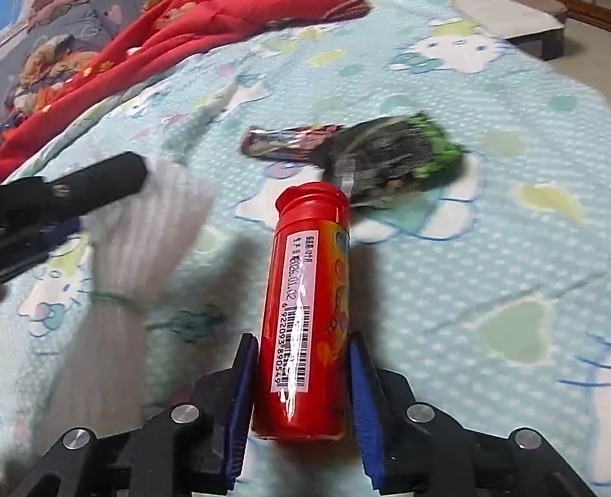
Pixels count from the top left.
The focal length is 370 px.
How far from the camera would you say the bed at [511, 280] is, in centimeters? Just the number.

12.7

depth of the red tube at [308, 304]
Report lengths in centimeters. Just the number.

11.3

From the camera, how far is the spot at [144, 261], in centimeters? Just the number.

14.2

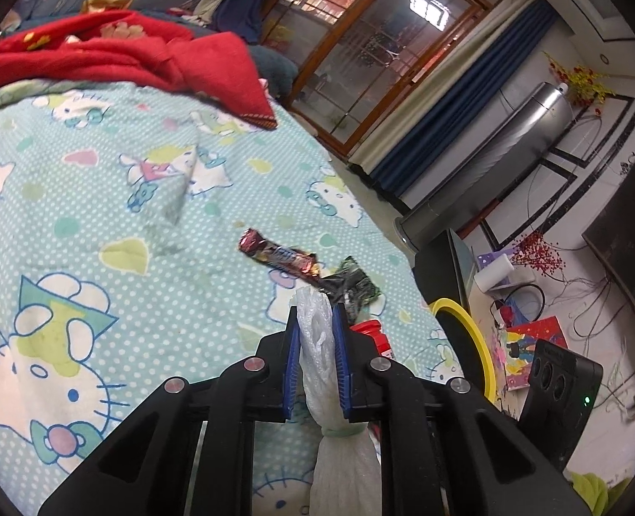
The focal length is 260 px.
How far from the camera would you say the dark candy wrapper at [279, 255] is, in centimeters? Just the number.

21.0

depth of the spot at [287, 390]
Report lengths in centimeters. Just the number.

7.1

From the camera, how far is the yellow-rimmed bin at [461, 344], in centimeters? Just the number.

54.1

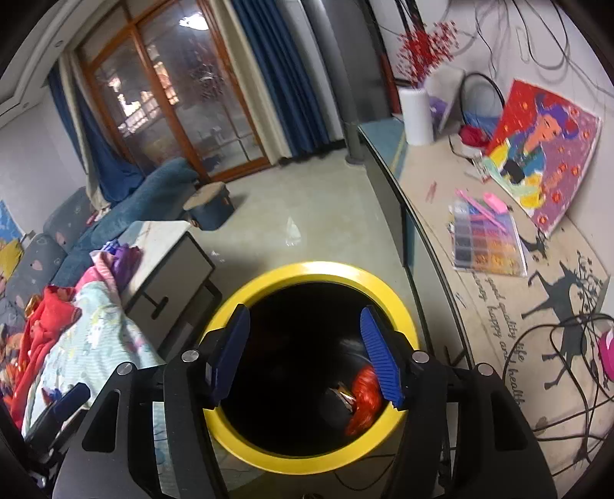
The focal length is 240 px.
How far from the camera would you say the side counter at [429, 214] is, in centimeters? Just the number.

43.4

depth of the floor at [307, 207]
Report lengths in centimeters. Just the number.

141.1

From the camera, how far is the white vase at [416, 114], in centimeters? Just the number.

59.1

